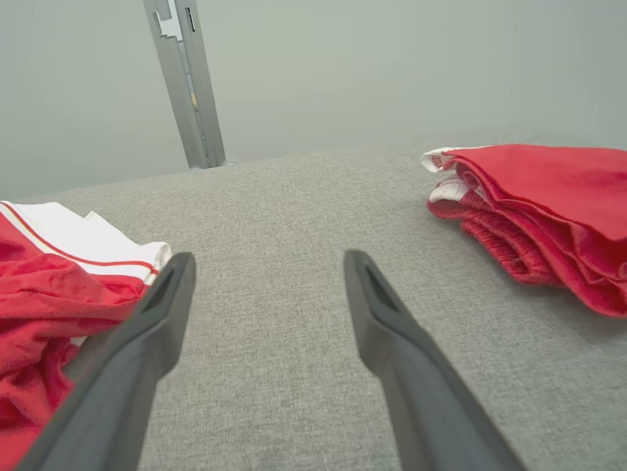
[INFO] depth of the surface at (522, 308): 23 cm
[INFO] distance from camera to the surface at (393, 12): 62 cm
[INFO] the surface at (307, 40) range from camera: 62 cm
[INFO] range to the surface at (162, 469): 16 cm
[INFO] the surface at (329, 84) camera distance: 66 cm
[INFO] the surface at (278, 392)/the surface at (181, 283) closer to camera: the surface at (181, 283)
